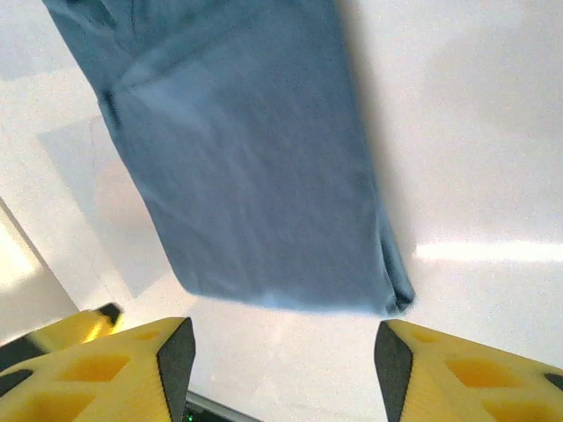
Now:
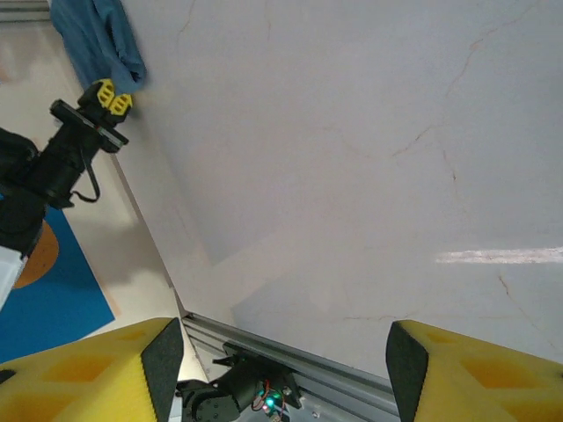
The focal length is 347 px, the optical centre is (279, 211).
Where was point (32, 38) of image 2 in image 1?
out of view
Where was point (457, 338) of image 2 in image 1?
on the gripper
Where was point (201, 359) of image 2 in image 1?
hidden
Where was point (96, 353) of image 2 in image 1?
on the gripper
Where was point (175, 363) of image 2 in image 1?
on the gripper
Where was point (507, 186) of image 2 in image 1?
hidden
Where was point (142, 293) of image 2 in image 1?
hidden
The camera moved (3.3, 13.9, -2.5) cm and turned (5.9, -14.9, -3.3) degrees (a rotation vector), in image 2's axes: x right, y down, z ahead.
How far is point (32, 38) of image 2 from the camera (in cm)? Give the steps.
Same point in image 1: out of view, so can't triangulate
Estimated depth ≈ 70.2 cm
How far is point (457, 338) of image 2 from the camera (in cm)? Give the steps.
Same point in image 1: it moves with the camera, so can't triangulate
Estimated depth ≈ 7.7 cm
